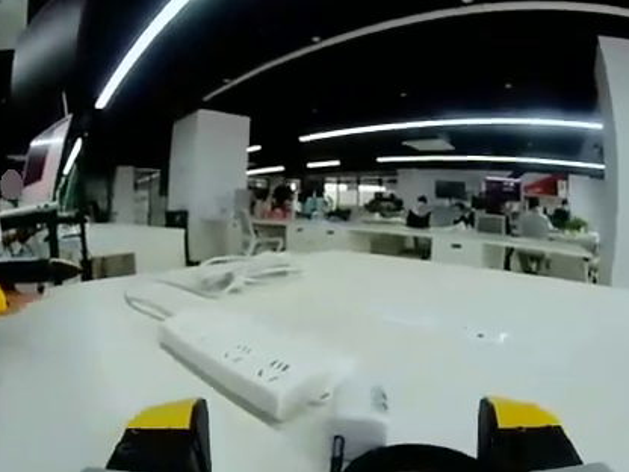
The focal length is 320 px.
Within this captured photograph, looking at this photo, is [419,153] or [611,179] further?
[419,153]

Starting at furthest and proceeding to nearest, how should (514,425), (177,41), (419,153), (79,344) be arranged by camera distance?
1. (419,153)
2. (177,41)
3. (79,344)
4. (514,425)

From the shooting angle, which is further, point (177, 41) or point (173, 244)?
point (177, 41)

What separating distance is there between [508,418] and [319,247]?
2.97m

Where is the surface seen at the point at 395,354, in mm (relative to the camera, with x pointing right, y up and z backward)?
(84, -124, -310)

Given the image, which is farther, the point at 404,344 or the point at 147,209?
the point at 147,209

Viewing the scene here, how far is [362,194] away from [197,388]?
517.2cm

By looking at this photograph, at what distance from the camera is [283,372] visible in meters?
0.22

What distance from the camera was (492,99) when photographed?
3.62 m

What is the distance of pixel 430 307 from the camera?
476mm

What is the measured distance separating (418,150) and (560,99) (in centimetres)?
252.6

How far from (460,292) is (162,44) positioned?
3930 millimetres

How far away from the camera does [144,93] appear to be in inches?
158.55

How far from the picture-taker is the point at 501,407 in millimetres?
76

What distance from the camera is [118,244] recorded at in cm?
189.6

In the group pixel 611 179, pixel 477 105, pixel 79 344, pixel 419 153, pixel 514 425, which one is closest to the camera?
pixel 514 425

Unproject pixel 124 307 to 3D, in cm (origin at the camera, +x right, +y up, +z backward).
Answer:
(-31.0, -10.8, -44.3)

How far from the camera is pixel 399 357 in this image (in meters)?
0.30

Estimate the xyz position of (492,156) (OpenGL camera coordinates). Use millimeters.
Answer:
(2802, 1341, -4456)

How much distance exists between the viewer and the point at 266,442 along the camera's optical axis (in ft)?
0.58

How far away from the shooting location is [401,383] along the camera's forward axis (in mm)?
250

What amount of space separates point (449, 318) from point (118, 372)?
42.4 cm

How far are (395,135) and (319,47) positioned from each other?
2.37m
